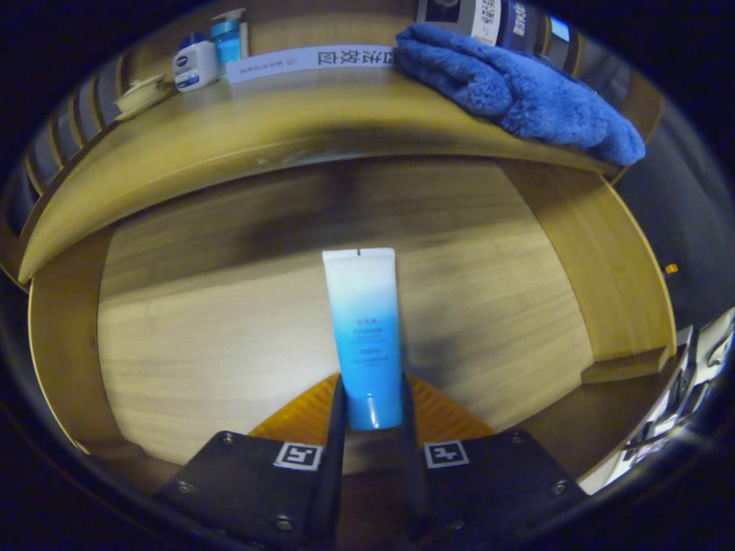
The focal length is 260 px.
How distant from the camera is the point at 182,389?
137 millimetres

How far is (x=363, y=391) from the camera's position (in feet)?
0.401

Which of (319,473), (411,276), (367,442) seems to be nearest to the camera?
(319,473)

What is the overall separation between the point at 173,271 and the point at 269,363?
4.99 inches

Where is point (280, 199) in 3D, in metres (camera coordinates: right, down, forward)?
(-0.076, -0.076, 0.205)

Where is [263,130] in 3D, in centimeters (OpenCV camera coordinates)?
(-4.3, -6.8, 8.1)

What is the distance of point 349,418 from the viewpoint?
4.72 inches

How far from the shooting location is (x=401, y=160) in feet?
0.781

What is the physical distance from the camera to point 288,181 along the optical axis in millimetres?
215

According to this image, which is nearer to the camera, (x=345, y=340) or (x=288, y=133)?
(x=288, y=133)

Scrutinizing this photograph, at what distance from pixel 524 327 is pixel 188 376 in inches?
10.53

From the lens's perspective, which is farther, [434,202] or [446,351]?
[434,202]

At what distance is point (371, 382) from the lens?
0.124 m

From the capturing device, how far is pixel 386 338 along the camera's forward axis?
13.0 centimetres

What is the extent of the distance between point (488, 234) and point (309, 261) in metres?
0.156

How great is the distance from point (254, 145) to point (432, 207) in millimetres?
171

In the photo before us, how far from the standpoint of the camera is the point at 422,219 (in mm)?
208

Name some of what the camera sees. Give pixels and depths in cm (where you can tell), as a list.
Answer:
- open drawer (198, 329): 15.8 cm
- blue towel (526, 91)
- countertop (245, 142): 7.7 cm
- printed strip (310, 61)
- white bottle (195, 64)
- small blue container (227, 37)
